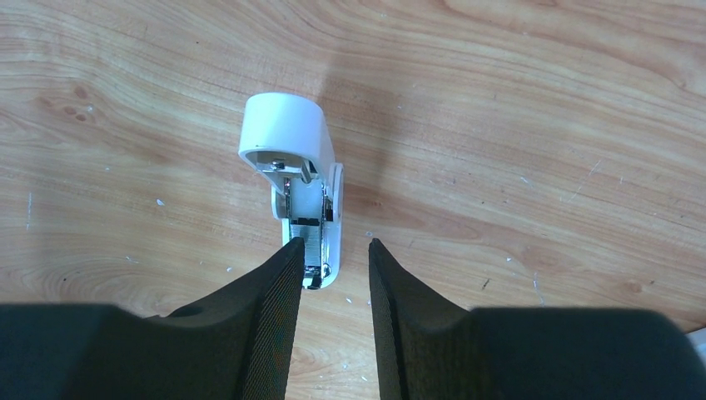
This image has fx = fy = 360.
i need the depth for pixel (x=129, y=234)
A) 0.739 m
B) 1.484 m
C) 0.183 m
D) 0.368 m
C
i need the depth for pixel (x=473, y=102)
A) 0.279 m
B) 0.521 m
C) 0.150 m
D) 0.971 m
C
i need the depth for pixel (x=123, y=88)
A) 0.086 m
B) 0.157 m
B
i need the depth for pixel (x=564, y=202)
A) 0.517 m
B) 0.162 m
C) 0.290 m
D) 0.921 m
B
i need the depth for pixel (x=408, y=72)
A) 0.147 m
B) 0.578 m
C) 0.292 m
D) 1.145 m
A
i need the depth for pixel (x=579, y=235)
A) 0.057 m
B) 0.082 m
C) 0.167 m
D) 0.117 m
C
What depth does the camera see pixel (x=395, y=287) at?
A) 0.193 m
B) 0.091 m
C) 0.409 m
B
